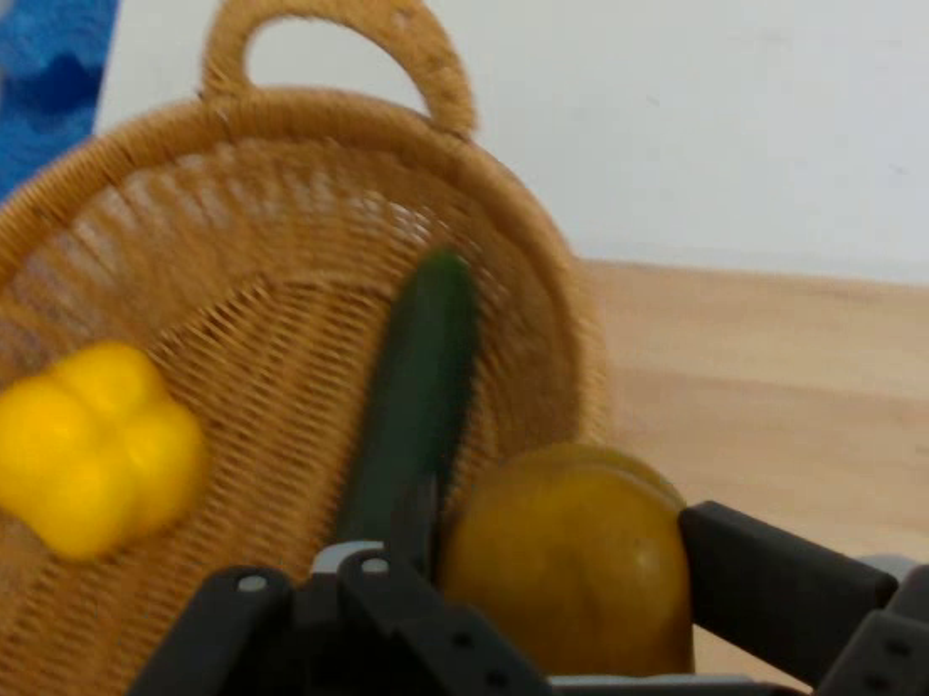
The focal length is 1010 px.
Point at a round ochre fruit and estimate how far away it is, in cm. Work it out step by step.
Position in the image: (568, 547)
Edges: (441, 559), (685, 559)
Span in pixels = 685 − 441 = 244 px
Real span ≈ 4.1 cm
Distance from the camera = focal length × real span / span in pixels = 1010 × 4.1 / 244 = 17.0 cm
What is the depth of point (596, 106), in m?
0.45
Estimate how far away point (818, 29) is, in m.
0.43
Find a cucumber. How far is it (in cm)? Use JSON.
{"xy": [416, 387], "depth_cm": 34.3}
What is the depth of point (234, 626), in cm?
12.9
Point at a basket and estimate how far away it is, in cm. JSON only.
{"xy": [340, 118], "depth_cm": 37.5}
